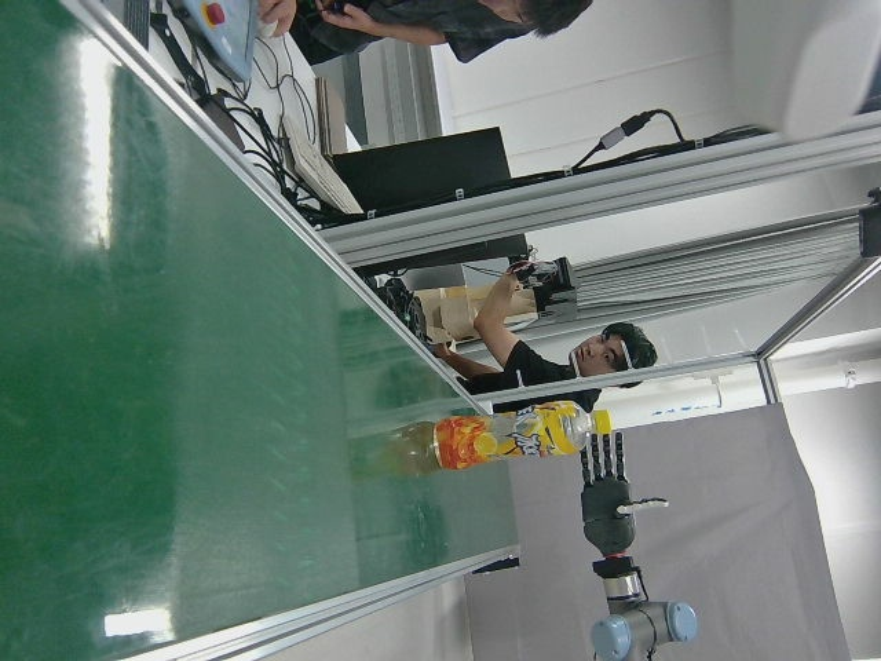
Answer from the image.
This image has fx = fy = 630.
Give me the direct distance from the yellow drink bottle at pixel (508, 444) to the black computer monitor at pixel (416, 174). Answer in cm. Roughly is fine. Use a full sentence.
The real-world distance between the yellow drink bottle at pixel (508, 444) and the black computer monitor at pixel (416, 174) is approximately 60 cm.
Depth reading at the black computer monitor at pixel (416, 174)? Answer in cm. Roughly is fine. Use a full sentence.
The scene depth at the black computer monitor at pixel (416, 174) is 121 cm.
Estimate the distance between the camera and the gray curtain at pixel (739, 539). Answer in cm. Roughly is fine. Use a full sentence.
The camera is separated from the gray curtain at pixel (739, 539) by 163 cm.
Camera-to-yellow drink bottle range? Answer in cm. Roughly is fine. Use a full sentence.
The z-distance from the camera to the yellow drink bottle is 83 cm.
